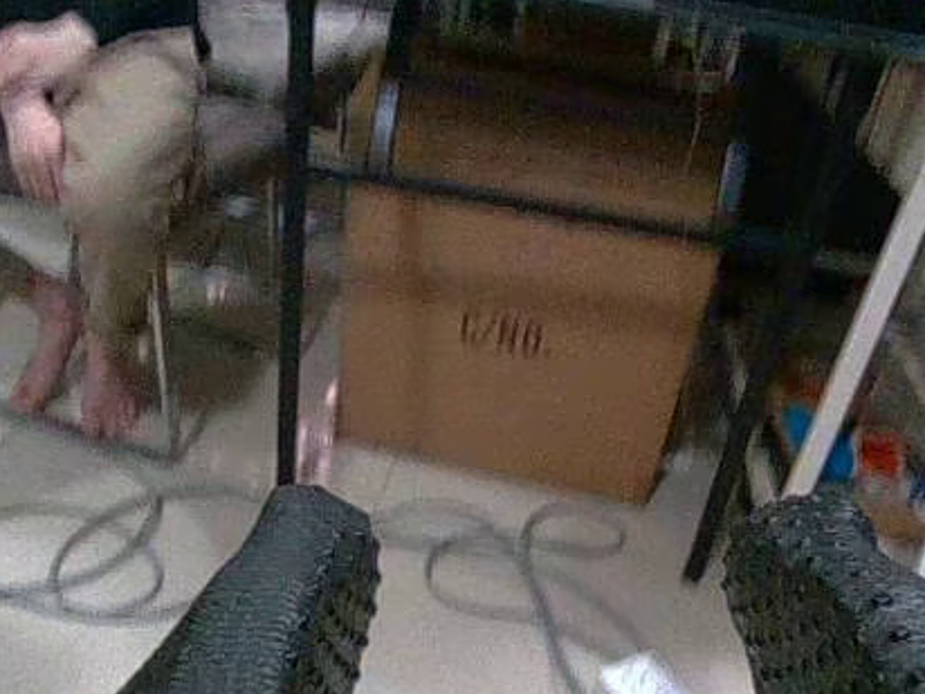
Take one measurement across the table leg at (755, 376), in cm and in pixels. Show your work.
Actual span ≈ 65.8 cm
Edge pixels: (685, 578), (864, 63)
Span in the image = √((864 − 685)² + (578 − 63)²) = 545 px
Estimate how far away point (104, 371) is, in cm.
126.4
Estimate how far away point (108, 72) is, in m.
1.112
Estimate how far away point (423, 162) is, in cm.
108.7
